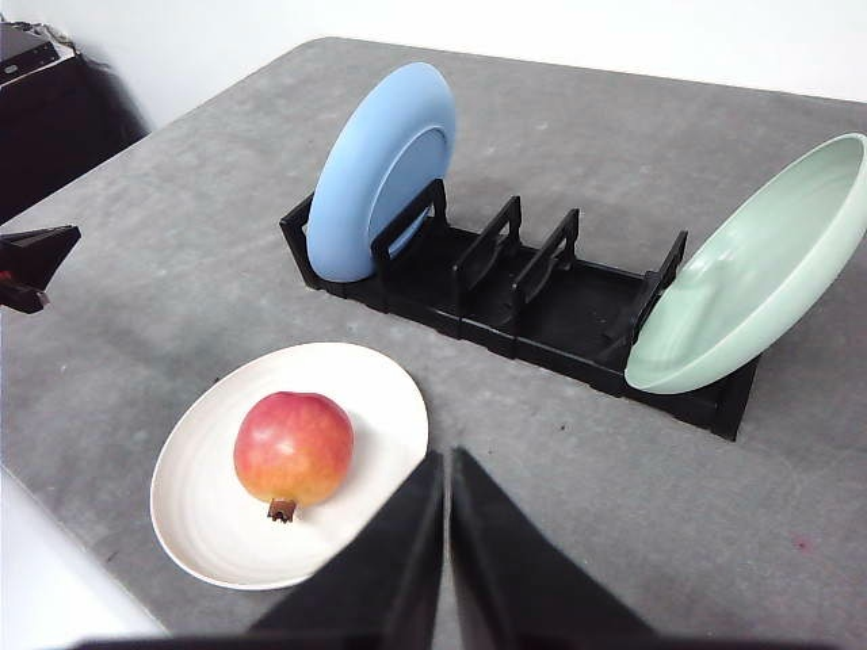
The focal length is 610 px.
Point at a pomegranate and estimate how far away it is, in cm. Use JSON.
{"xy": [293, 446], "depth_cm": 38.8}
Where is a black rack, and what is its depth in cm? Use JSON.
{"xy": [566, 314], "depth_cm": 51.3}
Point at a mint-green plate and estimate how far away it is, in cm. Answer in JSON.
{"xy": [775, 256], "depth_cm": 40.9}
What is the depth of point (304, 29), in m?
1.092
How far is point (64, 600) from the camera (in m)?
0.414
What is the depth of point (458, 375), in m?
0.495
